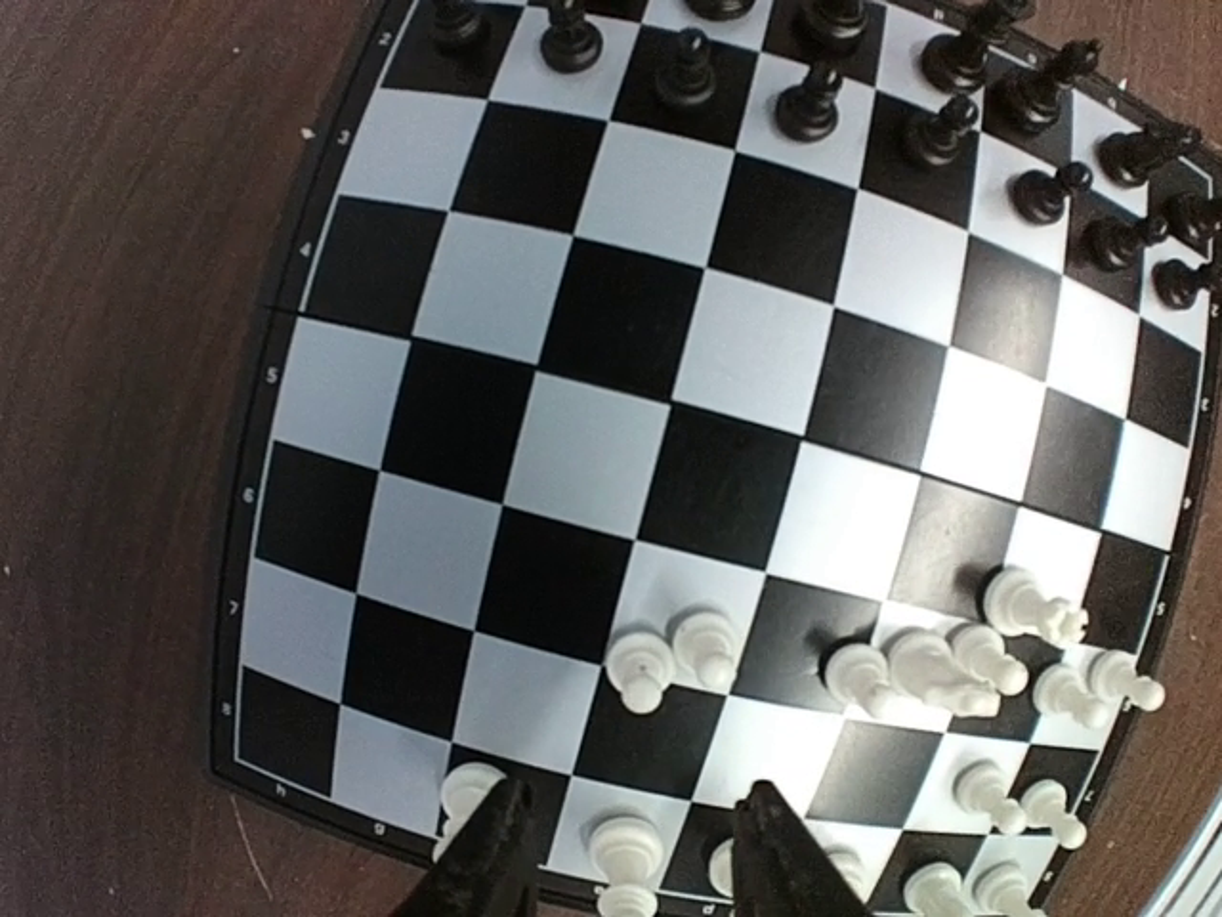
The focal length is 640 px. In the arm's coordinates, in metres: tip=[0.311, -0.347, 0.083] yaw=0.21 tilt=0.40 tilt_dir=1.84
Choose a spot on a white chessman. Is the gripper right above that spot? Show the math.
White chessman: pixel (1016, 606)
Spot straight below the gripper: (639, 712)
Gap right in the picture ≈ 0.093 m
Gap up in the picture ≈ 0.020 m
Picture right, in the arm's axes = (cos(yaw), sin(yaw)) = (cos(0.21), sin(0.21)) = (0.978, 0.208)
Picture up, in the arm's axes = (-sin(yaw), cos(yaw)) = (-0.208, 0.978)
Move = gap right × picture right + gap up × picture up = 0.093 × (0.978, 0.208) + 0.020 × (-0.208, 0.978) = (0.087, 0.039) m
Goal = tip + move = (0.311, -0.347) + (0.087, 0.039) = (0.398, -0.308) m
Length of the move = √(0.087² + 0.039²) = 0.095 m
Lined up (within 0.02 m)? 0.095 ≥ 0.02, so no
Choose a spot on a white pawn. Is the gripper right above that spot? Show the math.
White pawn: pixel (1045, 803)
Spot straight below the gripper: (639, 712)
Gap right in the picture ≈ 0.119 m
Gap up in the picture ≈ -0.043 m
Picture right, in the arm's axes = (cos(yaw), sin(yaw)) = (cos(0.21), sin(0.21)) = (0.978, 0.208)
Picture up, in the arm's axes = (-sin(yaw), cos(yaw)) = (-0.208, 0.978)
Move = gap right × picture right + gap up × picture up = 0.119 × (0.978, 0.208) + (-0.043) × (-0.208, 0.978) = (0.125, -0.017) m
Goal = tip + move = (0.311, -0.347) + (0.125, -0.017) = (0.436, -0.364) m
Length of the move = √(0.125² + (-0.017)²) = 0.126 m
Lined up (within 0.02 m)? 0.126 ≥ 0.02, so no
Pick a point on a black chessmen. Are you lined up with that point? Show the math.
Black chessmen: pixel (1041, 195)
Spot straight below the gripper: (639, 712)
Gap right in the picture ≈ 0.103 m
Gap up in the picture ≈ 0.125 m
Picture right, in the arm's axes = (cos(yaw), sin(yaw)) = (cos(0.21), sin(0.21)) = (0.978, 0.208)
Picture up, in the arm's axes = (-sin(yaw), cos(yaw)) = (-0.208, 0.978)
Move = gap right × picture right + gap up × picture up = 0.103 × (0.978, 0.208) + 0.125 × (-0.208, 0.978) = (0.075, 0.144) m
Goal = tip + move = (0.311, -0.347) + (0.075, 0.144) = (0.386, -0.203) m
Length of the move = √(0.075² + 0.144²) = 0.162 m
Lined up (within 0.02 m)? 0.162 ≥ 0.02, so no
